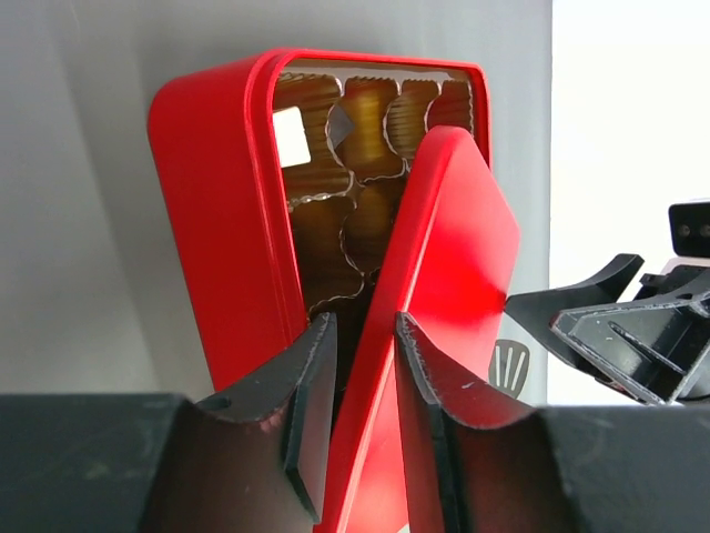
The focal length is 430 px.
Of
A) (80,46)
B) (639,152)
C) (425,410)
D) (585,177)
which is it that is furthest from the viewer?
(585,177)

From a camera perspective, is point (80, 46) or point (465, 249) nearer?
point (80, 46)

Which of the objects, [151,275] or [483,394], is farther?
[151,275]

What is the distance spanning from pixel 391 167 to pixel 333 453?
143mm

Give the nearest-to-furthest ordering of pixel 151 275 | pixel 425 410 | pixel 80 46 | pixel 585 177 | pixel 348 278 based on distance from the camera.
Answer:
pixel 425 410
pixel 80 46
pixel 151 275
pixel 348 278
pixel 585 177

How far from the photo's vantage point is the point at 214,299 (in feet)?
0.528

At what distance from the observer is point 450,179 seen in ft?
0.547

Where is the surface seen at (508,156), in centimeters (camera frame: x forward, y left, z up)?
(48.3, -16.5, 12.4)

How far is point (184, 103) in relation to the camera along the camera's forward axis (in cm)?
14.0

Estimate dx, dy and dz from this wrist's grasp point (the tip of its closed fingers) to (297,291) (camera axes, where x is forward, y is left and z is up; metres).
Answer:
(-0.011, 0.021, 0.011)

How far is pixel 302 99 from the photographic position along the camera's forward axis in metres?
0.158

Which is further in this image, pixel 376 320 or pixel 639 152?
pixel 639 152

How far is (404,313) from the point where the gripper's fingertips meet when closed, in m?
0.016

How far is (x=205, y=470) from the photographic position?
4.0cm

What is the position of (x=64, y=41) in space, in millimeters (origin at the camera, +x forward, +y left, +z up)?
(129, 89, 68)

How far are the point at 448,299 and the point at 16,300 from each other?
0.155 meters

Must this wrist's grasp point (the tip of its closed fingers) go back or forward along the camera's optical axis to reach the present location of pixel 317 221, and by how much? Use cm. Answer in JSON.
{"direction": "forward", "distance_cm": 2.7}

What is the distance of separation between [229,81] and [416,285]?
9.0 cm

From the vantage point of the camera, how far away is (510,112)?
18.82 inches

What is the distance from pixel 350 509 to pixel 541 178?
1.850ft

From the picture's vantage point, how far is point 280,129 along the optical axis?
154mm

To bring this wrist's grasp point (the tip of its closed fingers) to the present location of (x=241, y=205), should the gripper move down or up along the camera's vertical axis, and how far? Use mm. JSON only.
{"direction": "up", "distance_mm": 38}

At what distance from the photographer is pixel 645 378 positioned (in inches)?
10.36

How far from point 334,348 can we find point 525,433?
0.305ft

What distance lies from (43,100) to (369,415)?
14.2cm

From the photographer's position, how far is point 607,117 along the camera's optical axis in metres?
0.631

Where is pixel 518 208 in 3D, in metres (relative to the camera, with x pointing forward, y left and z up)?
(0.527, -0.193, 0.072)
